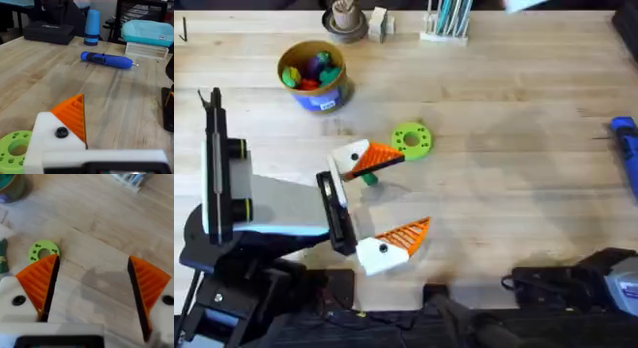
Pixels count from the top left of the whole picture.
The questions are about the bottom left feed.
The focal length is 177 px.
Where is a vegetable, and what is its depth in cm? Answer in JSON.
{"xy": [1, 254], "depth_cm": 50.7}
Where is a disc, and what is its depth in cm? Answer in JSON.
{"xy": [43, 250], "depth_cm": 52.2}
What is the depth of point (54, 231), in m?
0.534
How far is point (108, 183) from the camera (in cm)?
55.0
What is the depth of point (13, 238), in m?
0.531
